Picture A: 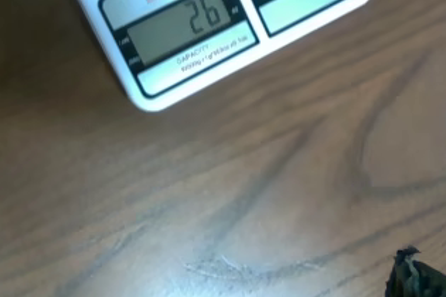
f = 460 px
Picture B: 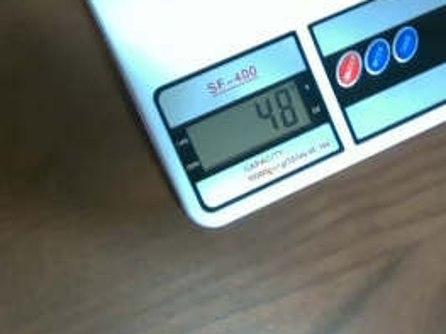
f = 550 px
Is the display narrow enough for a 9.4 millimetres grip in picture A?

nope

